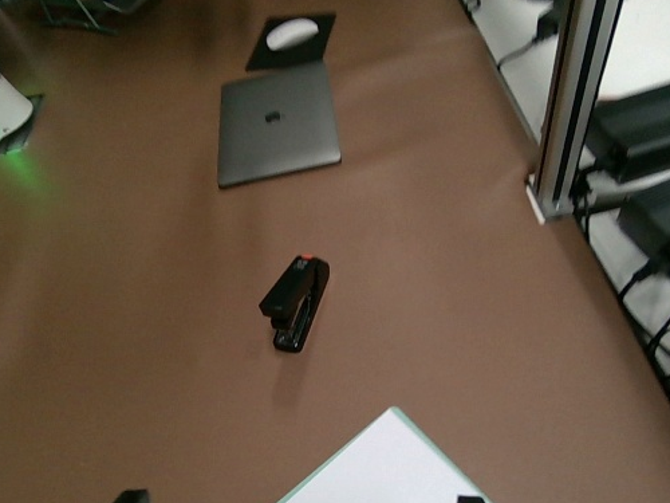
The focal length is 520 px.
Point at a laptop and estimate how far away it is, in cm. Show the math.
Position in the image: (278, 121)
Edges: (220, 135), (333, 110)
Apparent size = √((333 − 220)² + (135 − 110)²) = 116 px
Physical size ≈ 20.9 cm
Depth = focal length × physical size / apparent size = 520 × 20.9 / 116 = 93.7 cm
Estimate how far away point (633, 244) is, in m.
0.683
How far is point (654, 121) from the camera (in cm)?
72.1
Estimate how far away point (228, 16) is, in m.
1.221
